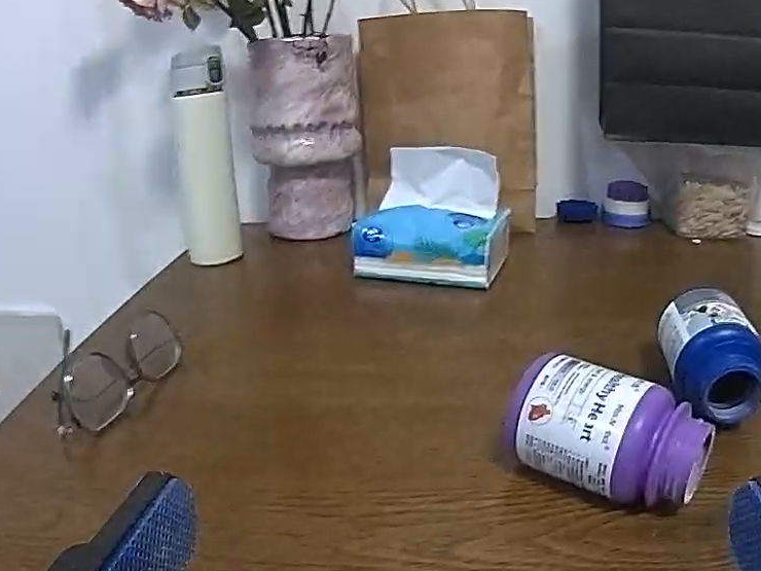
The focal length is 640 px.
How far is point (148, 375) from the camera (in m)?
0.423
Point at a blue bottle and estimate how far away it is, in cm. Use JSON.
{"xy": [713, 351], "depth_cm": 35.7}
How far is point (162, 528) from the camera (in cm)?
9.2
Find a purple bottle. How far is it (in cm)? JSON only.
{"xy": [605, 430], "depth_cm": 29.1}
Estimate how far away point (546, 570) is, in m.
0.273
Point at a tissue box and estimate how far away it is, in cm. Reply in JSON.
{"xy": [422, 245], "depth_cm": 58.0}
